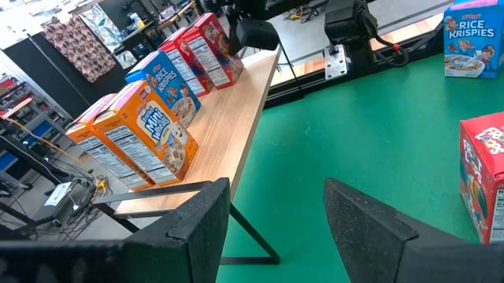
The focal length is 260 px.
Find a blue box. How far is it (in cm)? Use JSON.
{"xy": [154, 70], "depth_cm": 41.3}
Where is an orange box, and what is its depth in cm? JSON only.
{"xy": [88, 137], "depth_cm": 30.8}
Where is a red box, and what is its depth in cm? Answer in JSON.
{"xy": [174, 46], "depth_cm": 46.8}
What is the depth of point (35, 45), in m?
4.074
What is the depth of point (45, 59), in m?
4.169
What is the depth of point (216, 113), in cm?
44.3
